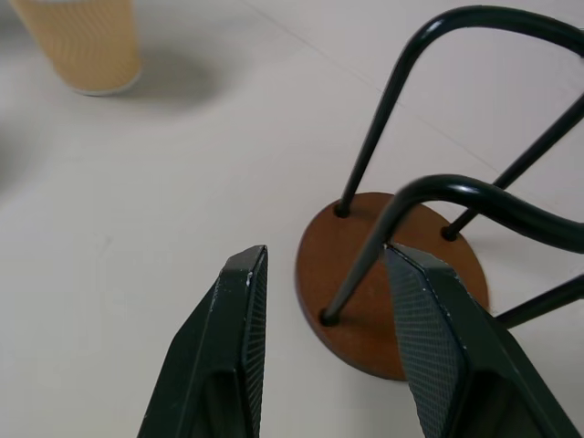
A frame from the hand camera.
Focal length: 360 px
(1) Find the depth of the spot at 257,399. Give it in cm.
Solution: 7
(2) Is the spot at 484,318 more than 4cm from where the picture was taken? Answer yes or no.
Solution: Yes
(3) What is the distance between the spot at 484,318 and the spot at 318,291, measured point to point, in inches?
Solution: 5
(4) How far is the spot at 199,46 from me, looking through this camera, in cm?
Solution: 29
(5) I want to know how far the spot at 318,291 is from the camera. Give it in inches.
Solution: 7
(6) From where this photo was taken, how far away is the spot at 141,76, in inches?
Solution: 10
